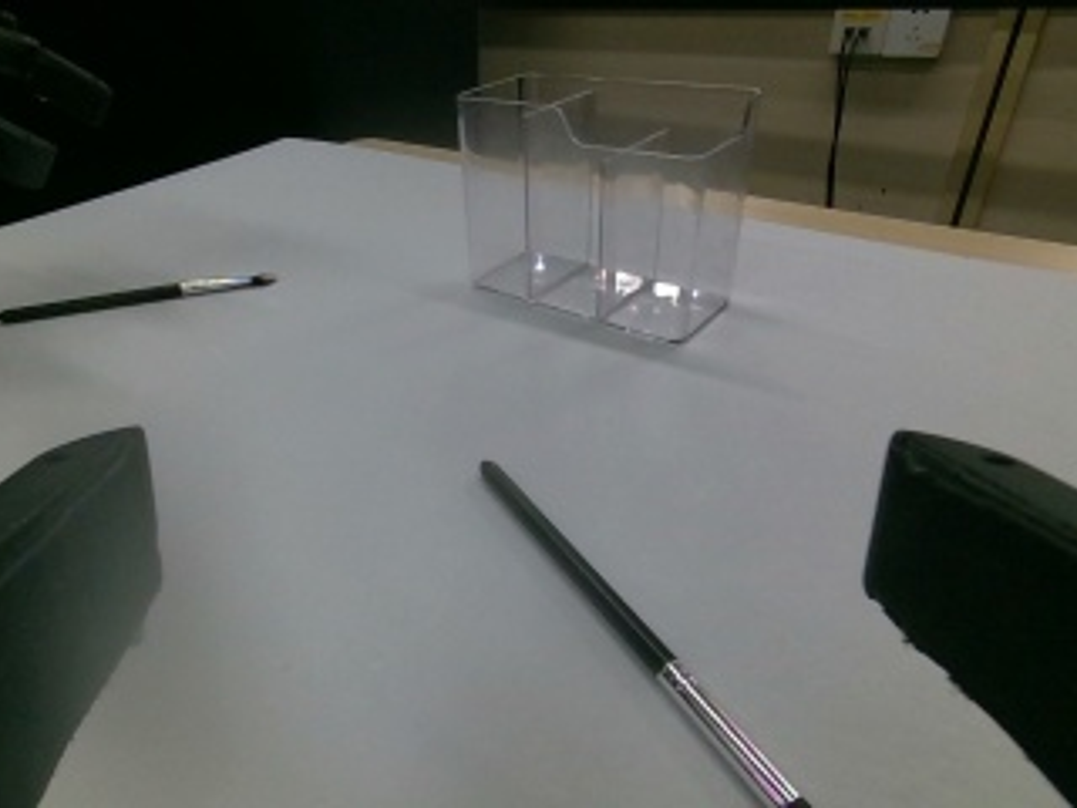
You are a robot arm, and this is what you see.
The physical width of the organizer comes out to 13.1 cm.
